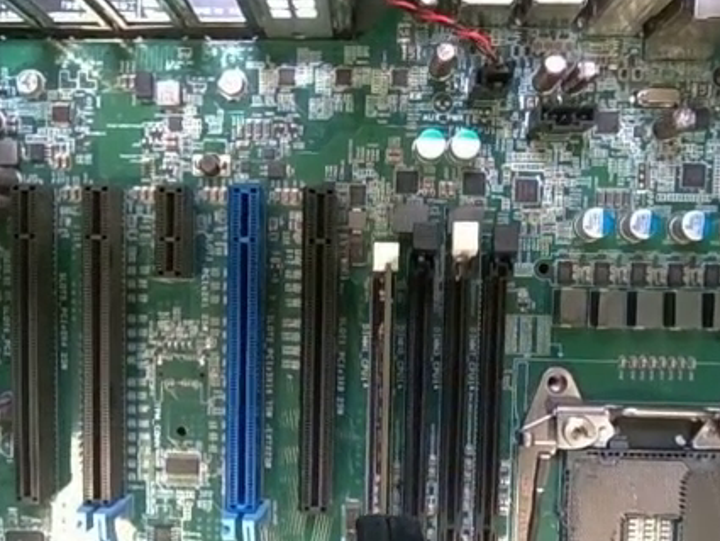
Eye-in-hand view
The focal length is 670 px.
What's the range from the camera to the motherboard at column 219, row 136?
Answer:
~19.2 cm.
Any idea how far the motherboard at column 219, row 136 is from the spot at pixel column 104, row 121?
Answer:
~3.4 cm.
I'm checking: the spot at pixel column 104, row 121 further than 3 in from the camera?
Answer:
Yes.
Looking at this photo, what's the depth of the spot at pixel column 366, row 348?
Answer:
~18.9 cm.
